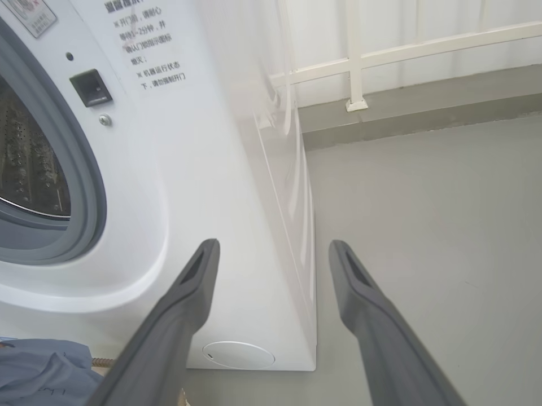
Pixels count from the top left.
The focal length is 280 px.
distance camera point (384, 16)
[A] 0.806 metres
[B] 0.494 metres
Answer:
A
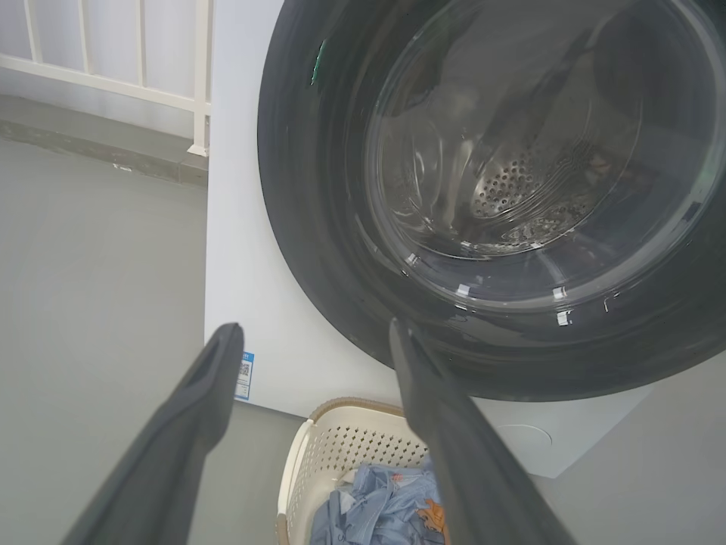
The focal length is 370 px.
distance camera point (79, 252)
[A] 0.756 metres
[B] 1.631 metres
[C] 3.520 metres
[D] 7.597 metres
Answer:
A
